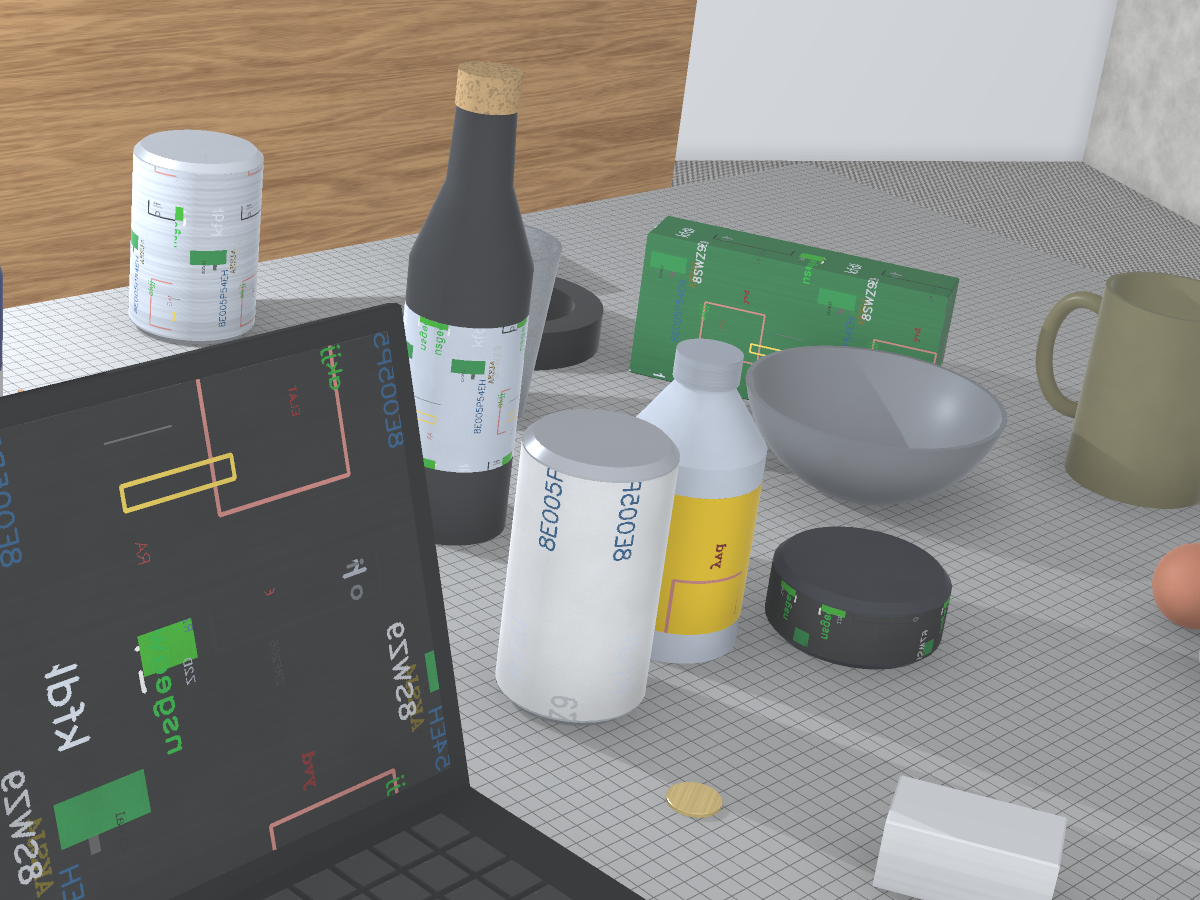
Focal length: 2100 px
between the block at (967,846) and the bowl at (872,414) which is further from camera
Options: the block | the bowl
the bowl
Tell me the distance between the block at (967,846) and the surface at (395,439).
Options: 7 centimetres | 14 centimetres | 26 centimetres
26 centimetres
More than 100 centimetres between the camera and the surface at (395,439)?
Options: No | Yes
No
Based on this photo, what's the distance between the bowl at (872,414) and the can at (195,236)?
Options: 40 centimetres | 71 centimetres
40 centimetres
What's the range from the camera to the can at (195,236)?
Options: 67 centimetres | 120 centimetres
120 centimetres
Measure the surface at (126,391) to the surface at (299,652), straight line.
Options: 6 centimetres | 26 centimetres | 12 centimetres
12 centimetres
closest to cam between the surface at (27,380) and the surface at (351,678)?
Options: the surface at (27,380) | the surface at (351,678)
the surface at (351,678)
Check if the surface at (251,618) is closer to camera than the surface at (174,64).
Options: No | Yes
Yes
